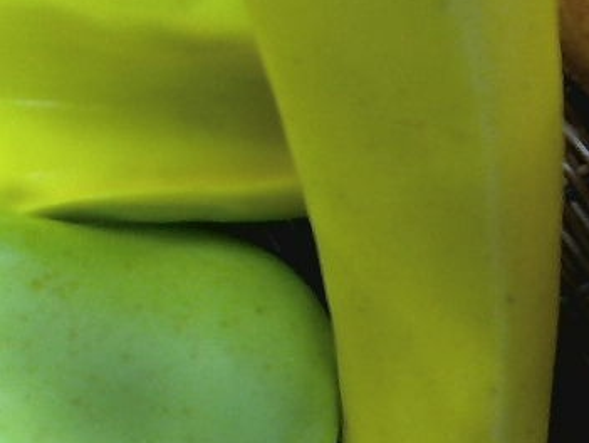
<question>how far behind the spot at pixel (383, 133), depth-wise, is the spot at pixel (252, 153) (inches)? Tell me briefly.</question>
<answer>Approximately 1.4 in.</answer>
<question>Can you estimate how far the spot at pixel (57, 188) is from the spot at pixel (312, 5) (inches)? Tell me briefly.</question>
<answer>Approximately 2.5 in.</answer>
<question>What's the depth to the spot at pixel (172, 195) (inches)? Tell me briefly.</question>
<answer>I'd say 5.3 in.</answer>
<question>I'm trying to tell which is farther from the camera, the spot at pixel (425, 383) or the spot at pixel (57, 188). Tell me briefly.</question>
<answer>That's the spot at pixel (57, 188).</answer>
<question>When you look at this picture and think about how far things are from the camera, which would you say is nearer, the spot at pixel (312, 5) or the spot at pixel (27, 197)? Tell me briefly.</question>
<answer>The spot at pixel (312, 5), it seems.</answer>
